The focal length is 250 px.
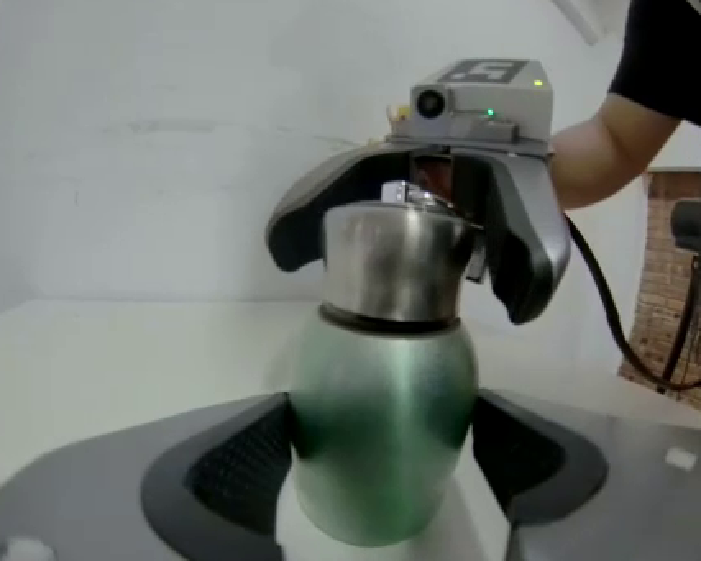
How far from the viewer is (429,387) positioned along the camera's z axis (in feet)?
0.26

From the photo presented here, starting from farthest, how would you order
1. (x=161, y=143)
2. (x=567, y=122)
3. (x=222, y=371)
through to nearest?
(x=567, y=122)
(x=161, y=143)
(x=222, y=371)

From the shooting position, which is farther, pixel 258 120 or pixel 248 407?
pixel 258 120

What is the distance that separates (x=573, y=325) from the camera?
77.1cm

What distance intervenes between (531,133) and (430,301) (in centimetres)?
13.1

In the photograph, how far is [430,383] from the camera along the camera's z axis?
80mm

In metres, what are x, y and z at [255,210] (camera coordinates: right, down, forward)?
(-0.158, -0.115, 0.393)

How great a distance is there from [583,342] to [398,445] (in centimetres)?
128.9

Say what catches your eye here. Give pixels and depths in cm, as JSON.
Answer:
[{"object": "travel cup", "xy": [381, 417], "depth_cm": 8.0}]

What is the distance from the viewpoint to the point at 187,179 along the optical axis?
347 millimetres

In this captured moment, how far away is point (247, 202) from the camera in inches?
15.18

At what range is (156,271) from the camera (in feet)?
1.18

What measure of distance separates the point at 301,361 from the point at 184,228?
1.241 ft

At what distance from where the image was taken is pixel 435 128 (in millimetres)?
135

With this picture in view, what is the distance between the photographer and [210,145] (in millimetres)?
346

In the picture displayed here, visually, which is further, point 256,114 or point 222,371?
point 256,114

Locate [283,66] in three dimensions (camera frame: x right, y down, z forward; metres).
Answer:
(-0.126, -0.372, 0.348)

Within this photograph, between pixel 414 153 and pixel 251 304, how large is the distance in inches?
14.34
